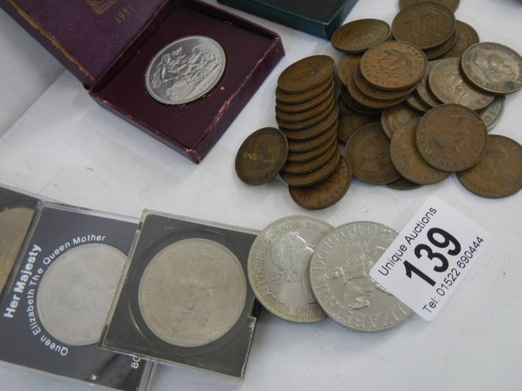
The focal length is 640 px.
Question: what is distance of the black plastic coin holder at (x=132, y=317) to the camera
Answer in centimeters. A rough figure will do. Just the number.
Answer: 22

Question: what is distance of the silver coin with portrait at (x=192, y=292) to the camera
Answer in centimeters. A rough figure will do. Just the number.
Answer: 22

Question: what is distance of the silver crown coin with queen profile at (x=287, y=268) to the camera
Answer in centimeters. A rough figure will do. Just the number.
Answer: 22

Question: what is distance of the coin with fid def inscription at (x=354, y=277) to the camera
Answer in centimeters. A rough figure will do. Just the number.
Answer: 22

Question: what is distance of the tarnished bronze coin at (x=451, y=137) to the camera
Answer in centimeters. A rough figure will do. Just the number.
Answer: 23

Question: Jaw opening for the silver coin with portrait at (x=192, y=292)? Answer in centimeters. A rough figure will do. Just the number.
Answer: 4

